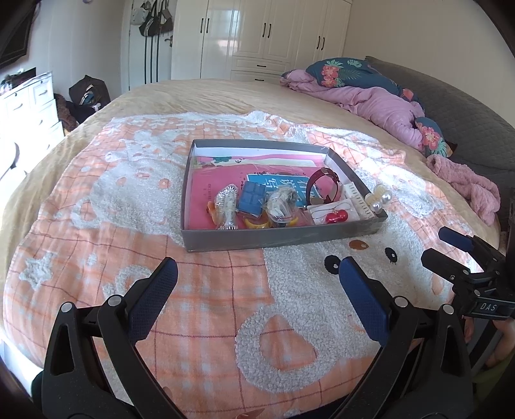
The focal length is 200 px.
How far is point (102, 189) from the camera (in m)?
0.268
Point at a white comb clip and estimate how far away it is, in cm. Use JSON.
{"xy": [357, 200], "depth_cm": 28.4}
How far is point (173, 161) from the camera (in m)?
0.356
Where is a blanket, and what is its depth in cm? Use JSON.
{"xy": [200, 290], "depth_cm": 18.5}
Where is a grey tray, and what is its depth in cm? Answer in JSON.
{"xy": [283, 237], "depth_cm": 23.3}
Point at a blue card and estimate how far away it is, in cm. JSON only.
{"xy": [252, 201], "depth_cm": 24.3}
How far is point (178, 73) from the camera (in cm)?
200.5
